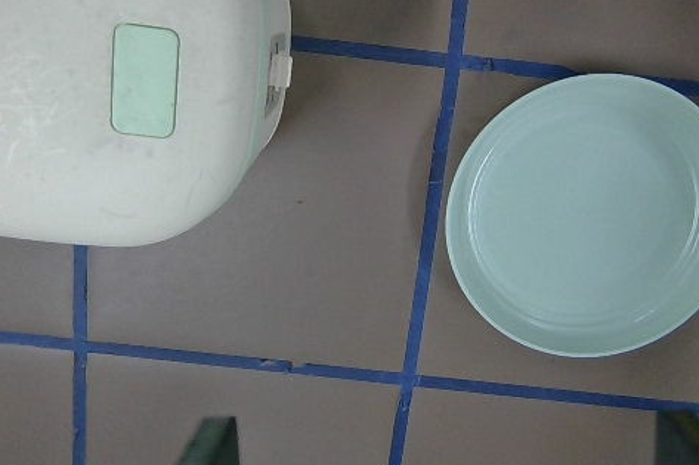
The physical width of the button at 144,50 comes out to 2.5 cm.
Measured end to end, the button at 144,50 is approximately 4.3 cm.
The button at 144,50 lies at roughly 27.1 cm from the camera.
